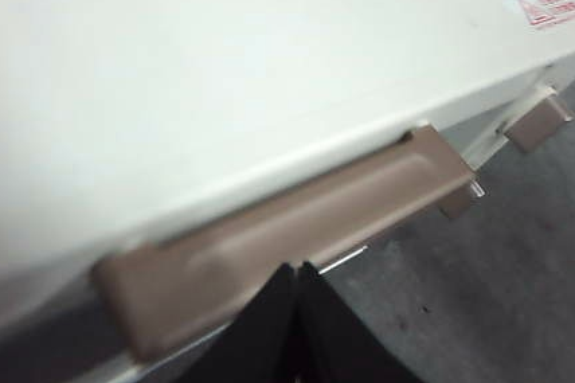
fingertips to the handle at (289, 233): 5.5 cm
